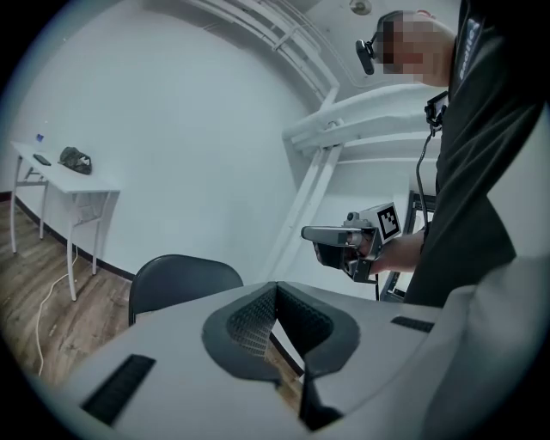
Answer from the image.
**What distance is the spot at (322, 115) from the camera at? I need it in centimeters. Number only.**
92.3

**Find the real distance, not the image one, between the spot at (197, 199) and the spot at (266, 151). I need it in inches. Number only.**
34.0

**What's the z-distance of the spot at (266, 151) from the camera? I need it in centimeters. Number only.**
131.2

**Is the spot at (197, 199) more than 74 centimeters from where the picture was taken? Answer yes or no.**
yes

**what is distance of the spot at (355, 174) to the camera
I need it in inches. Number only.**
44.4

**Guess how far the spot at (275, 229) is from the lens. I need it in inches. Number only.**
61.4

